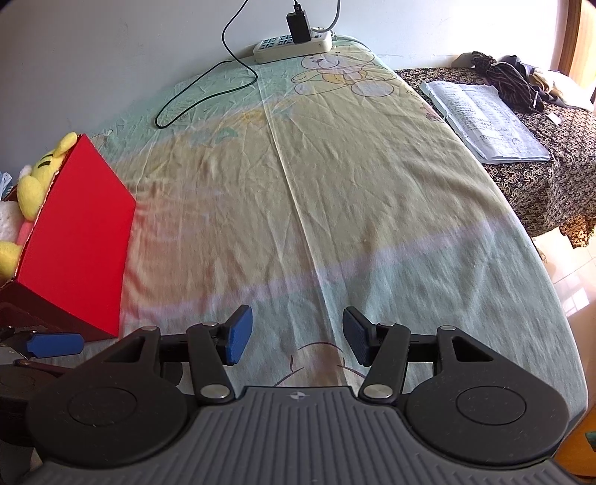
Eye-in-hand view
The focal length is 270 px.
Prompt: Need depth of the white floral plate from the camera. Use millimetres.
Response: Not in this picture

Prompt: From this vantage point, how far off is the surface at (344, 149) (millimetres)?
Response: 305

Prompt: Give a pixel on a red box, and its distance along the optical axis in millimetres.
Response: (78, 238), 206 mm

Prompt: Tell me if the surface at (386, 195) is nearer to the camera than 100 mm.
Response: Nope

Prompt: Estimate the distance between the camera and the white power strip. Use millimetres.
Response: 474

